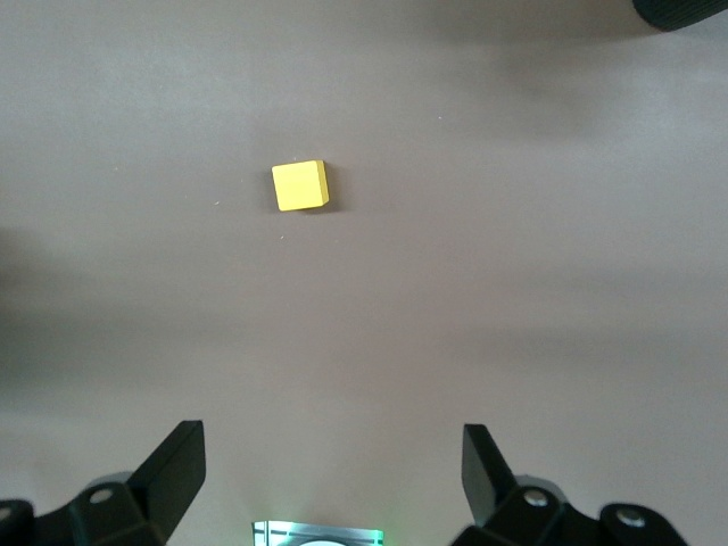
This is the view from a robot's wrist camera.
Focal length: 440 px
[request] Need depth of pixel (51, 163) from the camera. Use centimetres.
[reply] Roughly 54.2 centimetres
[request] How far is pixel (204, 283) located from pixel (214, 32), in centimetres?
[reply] Roughly 29.7 centimetres
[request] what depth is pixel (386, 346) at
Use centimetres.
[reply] Roughly 57.2 centimetres
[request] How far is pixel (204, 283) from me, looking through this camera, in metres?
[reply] Roughly 0.568 metres
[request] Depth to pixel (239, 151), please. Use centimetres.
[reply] Roughly 52.1 centimetres
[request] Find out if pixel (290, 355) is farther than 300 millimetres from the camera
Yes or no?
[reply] Yes
